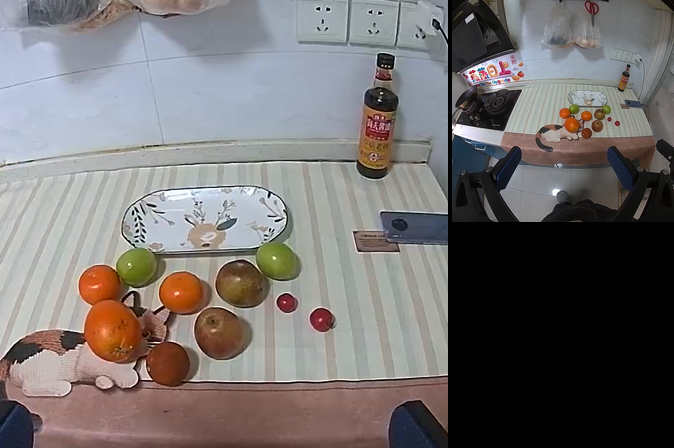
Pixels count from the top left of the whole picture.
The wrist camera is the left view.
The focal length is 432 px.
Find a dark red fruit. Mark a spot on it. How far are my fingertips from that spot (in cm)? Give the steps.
Where the fingertips would meet: pixel (214, 401), depth: about 12.9 cm
Dark red fruit: pixel (169, 363), depth: about 52.0 cm
Forward = object depth - fingertip depth = 52.0 - 12.9 = 39.1 cm
Right of the fingertips: about -5.2 cm
Down from the fingertips: about 6.3 cm
Distance = sqrt(forward^2 + right^2 + down^2) = sqrt(39.1^2 + (-5.2)^2 + 6.3^2) = 39.9 cm
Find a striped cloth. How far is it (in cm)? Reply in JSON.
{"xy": [20, 254], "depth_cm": 73.7}
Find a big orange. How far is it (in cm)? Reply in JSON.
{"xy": [112, 330], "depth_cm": 53.3}
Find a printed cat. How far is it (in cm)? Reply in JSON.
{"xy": [55, 366], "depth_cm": 58.0}
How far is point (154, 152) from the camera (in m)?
0.836
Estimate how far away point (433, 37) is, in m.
0.596
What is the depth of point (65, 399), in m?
0.545
